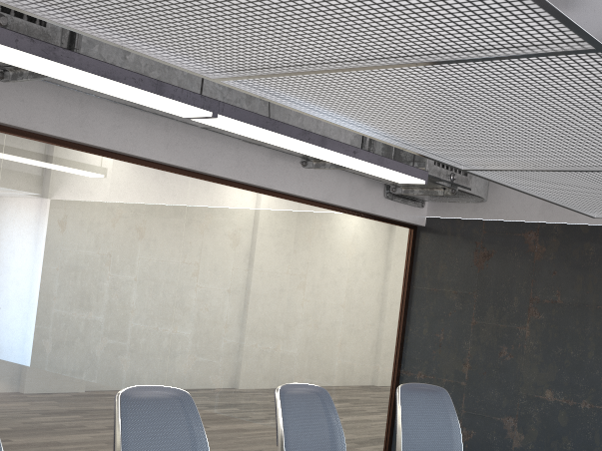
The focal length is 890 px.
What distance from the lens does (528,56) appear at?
223 cm

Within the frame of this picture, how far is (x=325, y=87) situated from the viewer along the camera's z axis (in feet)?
9.70

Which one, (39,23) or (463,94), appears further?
(39,23)

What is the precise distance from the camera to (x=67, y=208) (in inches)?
241

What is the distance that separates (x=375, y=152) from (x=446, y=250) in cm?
242

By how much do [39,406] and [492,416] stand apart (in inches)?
173

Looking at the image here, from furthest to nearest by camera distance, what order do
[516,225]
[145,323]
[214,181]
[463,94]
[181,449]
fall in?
[516,225] → [214,181] → [145,323] → [181,449] → [463,94]

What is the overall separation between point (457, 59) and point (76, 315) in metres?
4.44

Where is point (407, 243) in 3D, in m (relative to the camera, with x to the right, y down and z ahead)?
(1.12, 0.19, 9.21)

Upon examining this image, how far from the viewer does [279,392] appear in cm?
425

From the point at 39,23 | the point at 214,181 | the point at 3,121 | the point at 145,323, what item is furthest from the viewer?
the point at 214,181

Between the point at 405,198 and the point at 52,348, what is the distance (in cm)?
406

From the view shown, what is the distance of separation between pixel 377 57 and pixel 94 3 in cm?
77

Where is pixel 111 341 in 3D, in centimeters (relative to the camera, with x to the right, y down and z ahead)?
(-136, 84, 642)

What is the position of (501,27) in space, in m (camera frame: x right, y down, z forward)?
(0.48, -0.47, 2.10)

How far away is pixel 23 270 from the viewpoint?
19.3 ft

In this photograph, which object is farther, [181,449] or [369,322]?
[369,322]

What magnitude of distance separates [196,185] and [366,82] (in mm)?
4283

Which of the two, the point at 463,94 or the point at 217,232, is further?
the point at 217,232

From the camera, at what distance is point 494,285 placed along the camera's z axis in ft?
28.2

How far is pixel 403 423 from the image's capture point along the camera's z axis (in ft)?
16.1

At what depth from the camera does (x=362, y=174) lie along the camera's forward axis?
24.9ft

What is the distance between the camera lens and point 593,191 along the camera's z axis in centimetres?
447
